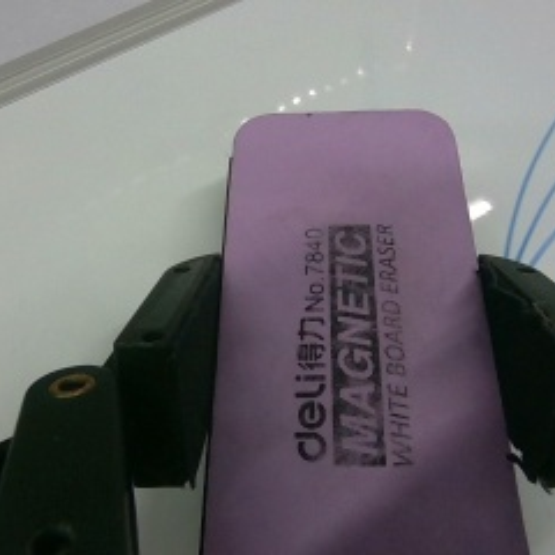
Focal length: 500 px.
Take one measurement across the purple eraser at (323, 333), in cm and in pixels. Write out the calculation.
True size ≈ 4.4 cm
Edge pixels: (220, 333), (486, 333)
Size in pixels = 486 - 220 = 266 px
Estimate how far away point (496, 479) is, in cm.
7.3
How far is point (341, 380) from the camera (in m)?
0.079
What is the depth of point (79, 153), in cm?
15.0
